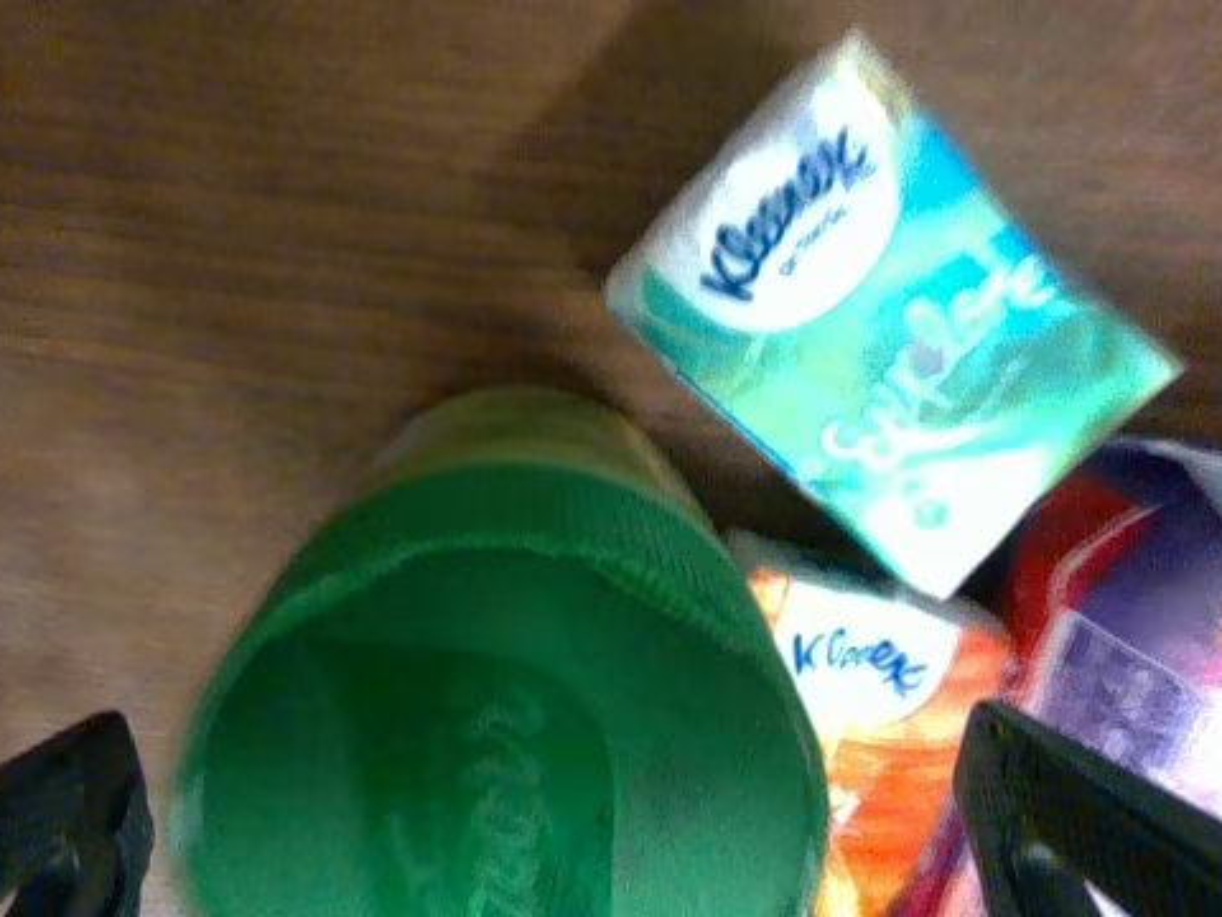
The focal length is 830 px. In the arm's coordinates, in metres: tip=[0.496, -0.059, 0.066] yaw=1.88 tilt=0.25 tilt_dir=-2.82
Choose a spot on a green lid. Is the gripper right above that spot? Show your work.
Green lid: at (505, 734)
Where the gripper would land: (547, 753)
Error right in the image ≈ -0.004 m
Error up in the image ≈ 0.011 m
Image right, in the arm's axes = (cos(yaw), sin(yaw)) = (cos(1.88), sin(1.88)) = (-0.304, 0.953)
Image up, in the arm's axes = (-sin(yaw), cos(yaw)) = (-0.953, -0.304)
Move = error right * image right + error up * image up = -0.004 * (-0.304, 0.953) + 0.011 * (-0.953, -0.304) = (-0.009, -0.007) m
New position = tip + move = (0.496, -0.059) + (-0.009, -0.007) = (0.487, -0.066) m
Length of the move = sqrt((-0.009)^2 + (-0.007)^2) = 0.011 m
Lined up (within 0.02 m)? 0.011 < 0.02, so yes
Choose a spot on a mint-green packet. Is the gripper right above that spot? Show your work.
Mint-green packet: at (838, 289)
Where the gripper would land: (547, 753)
Error right in the image ≈ 0.042 m
Error up in the image ≈ 0.053 m
Image right, in the arm's axes = (cos(yaw), sin(yaw)) = (cos(1.88), sin(1.88)) = (-0.304, 0.953)
Image up, in the arm's axes = (-sin(yaw), cos(yaw)) = (-0.953, -0.304)
Move = error right * image right + error up * image up = 0.042 * (-0.304, 0.953) + 0.053 * (-0.953, -0.304) = (-0.063, 0.024) m
New position = tip + move = (0.496, -0.059) + (-0.063, 0.024) = (0.433, -0.035) m
Length of the move = sqrt((-0.063)^2 + 0.024^2) = 0.067 m
Lined up (within 0.02 m)? 0.067 >= 0.02, so no
